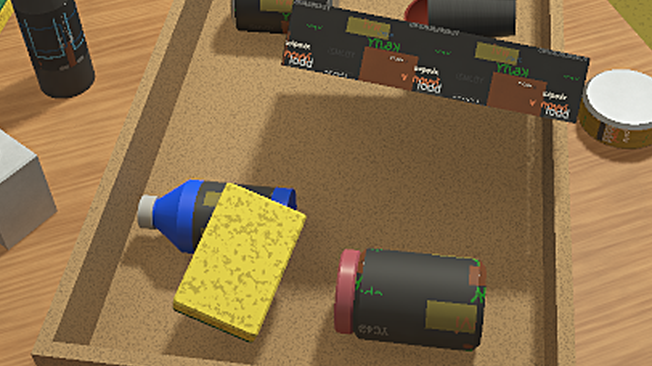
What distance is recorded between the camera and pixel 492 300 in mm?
827

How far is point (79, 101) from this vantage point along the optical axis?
3.309ft

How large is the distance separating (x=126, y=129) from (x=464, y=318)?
1.156 ft

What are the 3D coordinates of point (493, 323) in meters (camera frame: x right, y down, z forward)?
(0.141, 0.117, 0.813)

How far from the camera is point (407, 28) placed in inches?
30.32

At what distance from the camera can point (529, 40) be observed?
104.5cm

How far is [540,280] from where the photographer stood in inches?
33.06

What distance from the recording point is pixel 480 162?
931mm

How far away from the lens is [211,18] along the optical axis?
108.8cm

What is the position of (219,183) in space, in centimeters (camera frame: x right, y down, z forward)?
(-9.4, 0.1, 84.3)

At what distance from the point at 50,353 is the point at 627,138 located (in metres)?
0.56

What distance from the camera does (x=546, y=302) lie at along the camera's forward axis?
0.80 meters

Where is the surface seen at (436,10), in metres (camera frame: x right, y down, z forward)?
(0.110, -0.172, 0.951)

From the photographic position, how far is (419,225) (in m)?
0.88
